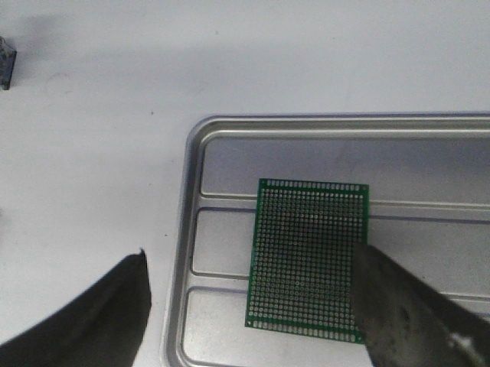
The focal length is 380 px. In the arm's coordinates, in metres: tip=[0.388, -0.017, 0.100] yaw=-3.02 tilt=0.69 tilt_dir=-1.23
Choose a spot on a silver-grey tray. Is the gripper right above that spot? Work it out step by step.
Silver-grey tray: at (424, 164)
Spot straight below the gripper: (282, 285)
Error right in the image ~ 0.080 m
Error up in the image ~ 0.062 m
Image right, in the arm's axes = (cos(yaw), sin(yaw)) = (cos(-3.02), sin(-3.02)) = (-0.993, -0.121)
Image up, in the arm's axes = (-sin(yaw), cos(yaw)) = (0.121, -0.993)
Move = error right * image right + error up * image up = 0.080 * (-0.993, -0.121) + 0.062 * (0.121, -0.993) = (-0.072, -0.071) m
Target = tip + move = (0.388, -0.017) + (-0.072, -0.071) = (0.316, -0.088) m
Distance to move = sqrt((-0.072)**2 + (-0.071)**2) = 0.101 m
Lined up (within 0.02 m)? 0.101 >= 0.02, so no
